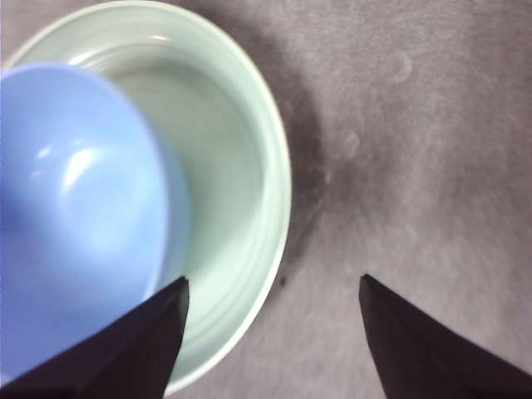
**Question:** Is the blue bowl near (96, 212) at a distance of less than 6 centimetres from the tips of the gripper fingers? Reply YES or NO.
**Answer:** NO

